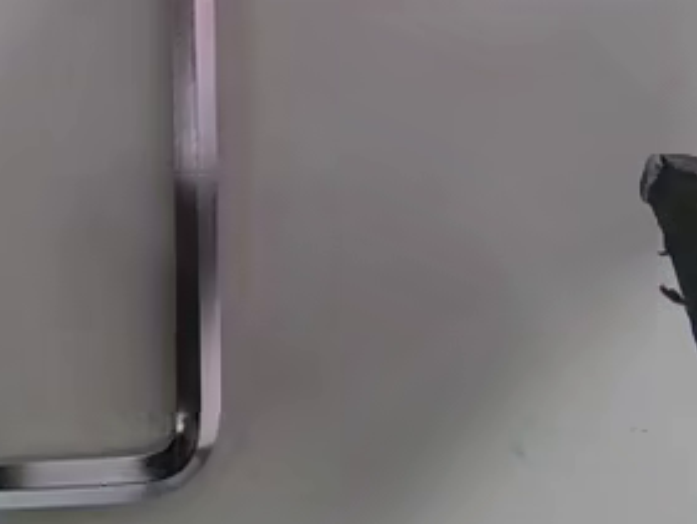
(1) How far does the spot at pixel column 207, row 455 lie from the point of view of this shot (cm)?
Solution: Looks like 11.8 centimeters.
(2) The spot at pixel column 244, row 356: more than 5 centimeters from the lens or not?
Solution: Yes.
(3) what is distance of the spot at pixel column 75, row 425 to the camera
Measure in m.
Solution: Depth: 0.114 meters.
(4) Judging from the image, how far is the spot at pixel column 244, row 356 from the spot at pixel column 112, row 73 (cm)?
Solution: ~3.7 centimeters
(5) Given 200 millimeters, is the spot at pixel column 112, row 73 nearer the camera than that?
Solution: Yes.
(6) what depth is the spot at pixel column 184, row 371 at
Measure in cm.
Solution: It's about 11.7 centimeters away.
